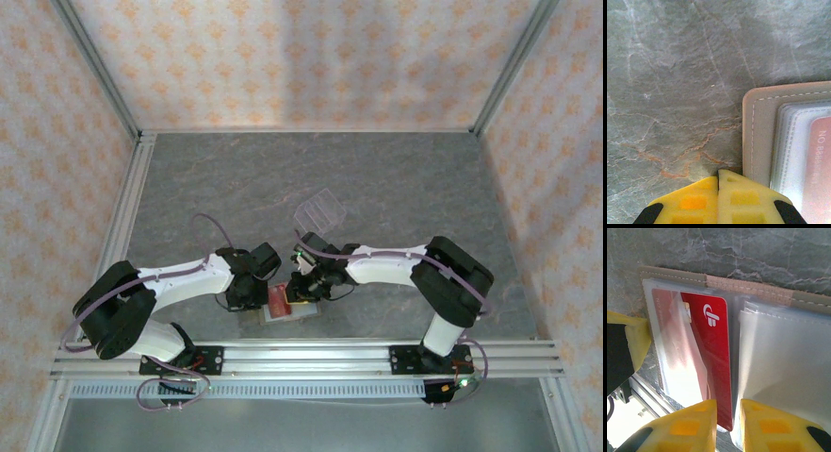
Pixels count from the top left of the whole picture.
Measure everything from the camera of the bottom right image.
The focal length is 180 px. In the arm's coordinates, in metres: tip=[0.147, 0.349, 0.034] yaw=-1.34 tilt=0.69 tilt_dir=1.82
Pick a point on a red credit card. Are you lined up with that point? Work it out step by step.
Red credit card: at (715, 354)
Where the gripper would land, going straight down: (742, 393)
Gap right in the image ≈ -0.018 m
Gap up in the image ≈ 0.020 m
Image right, in the arm's axes = (cos(yaw), sin(yaw)) = (cos(-1.34), sin(-1.34)) = (0.229, -0.973)
Image up, in the arm's axes = (-sin(yaw), cos(yaw)) = (0.973, 0.229)
Move = gap right × image right + gap up × image up = -0.018 × (0.229, -0.973) + 0.020 × (0.973, 0.229) = (0.015, 0.022) m
Goal = tip + move = (0.147, 0.349) + (0.015, 0.022) = (0.162, 0.371) m
Length of the move = √(0.015² + 0.022²) = 0.027 m
Lined up (within 0.02 m)? 0.027 ≥ 0.02, so no
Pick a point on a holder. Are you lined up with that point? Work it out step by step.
Holder: at (688, 349)
Where the gripper would land, going straight down: (742, 393)
Gap right in the image ≈ -0.041 m
Gap up in the image ≈ 0.015 m
Image right, in the arm's axes = (cos(yaw), sin(yaw)) = (cos(-1.34), sin(-1.34)) = (0.229, -0.973)
Image up, in the arm's axes = (-sin(yaw), cos(yaw)) = (0.973, 0.229)
Move = gap right × image right + gap up × image up = -0.041 × (0.229, -0.973) + 0.015 × (0.973, 0.229) = (0.005, 0.043) m
Goal = tip + move = (0.147, 0.349) + (0.005, 0.043) = (0.152, 0.392) m
Length of the move = √(0.005² + 0.043²) = 0.043 m
Lined up (within 0.02 m)? 0.043 ≥ 0.02, so no
